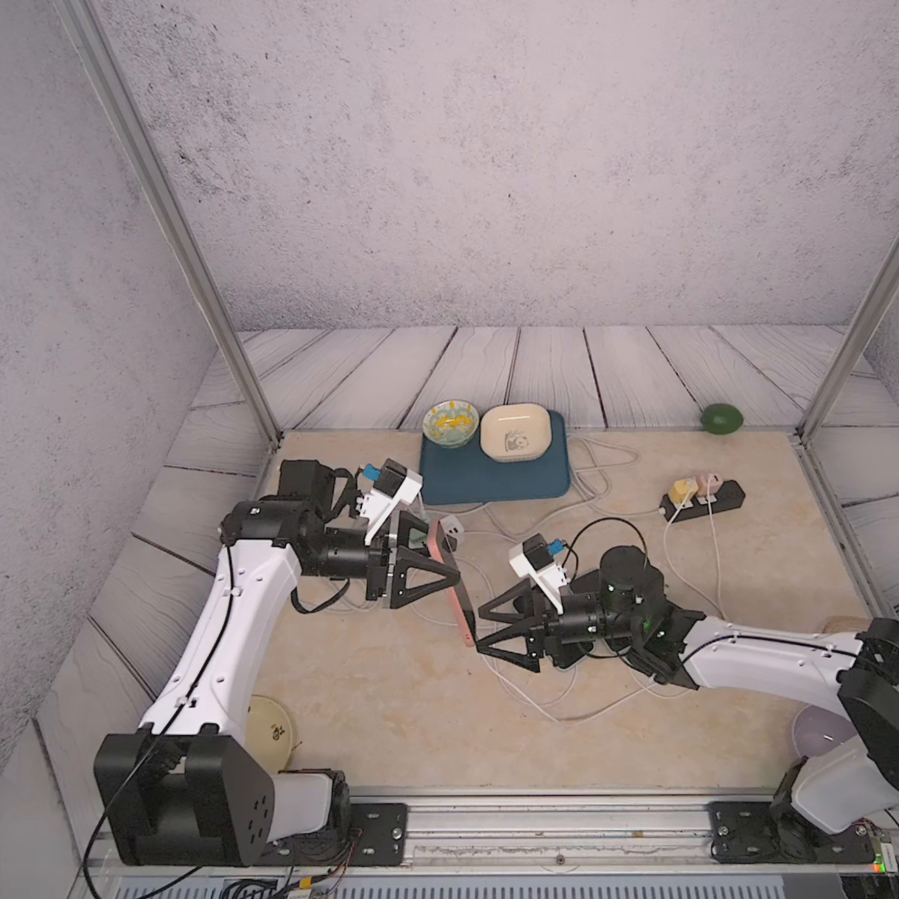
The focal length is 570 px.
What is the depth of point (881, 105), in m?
0.80
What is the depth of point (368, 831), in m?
0.74
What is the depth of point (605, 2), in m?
0.72
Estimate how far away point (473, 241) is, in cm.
95.6
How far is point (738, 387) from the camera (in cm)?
119.2
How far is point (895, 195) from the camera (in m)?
0.90
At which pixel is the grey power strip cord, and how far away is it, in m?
(631, 457), 1.187 m
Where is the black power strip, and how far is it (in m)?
(730, 494), 1.090 m
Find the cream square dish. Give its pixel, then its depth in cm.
(508, 433), 119.3 cm
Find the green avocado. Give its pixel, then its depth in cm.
(717, 419), 121.0 cm
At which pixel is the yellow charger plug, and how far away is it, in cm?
(681, 491), 104.8 cm
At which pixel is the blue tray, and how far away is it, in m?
(466, 473), 1.141 m
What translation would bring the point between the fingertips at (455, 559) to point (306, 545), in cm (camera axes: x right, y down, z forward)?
-13.9, -2.9, -10.5
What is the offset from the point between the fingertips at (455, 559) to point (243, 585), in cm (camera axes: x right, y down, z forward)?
-16.9, -0.4, -17.4
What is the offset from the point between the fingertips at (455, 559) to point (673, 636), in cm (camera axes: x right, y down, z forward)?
24.7, 8.2, -3.3
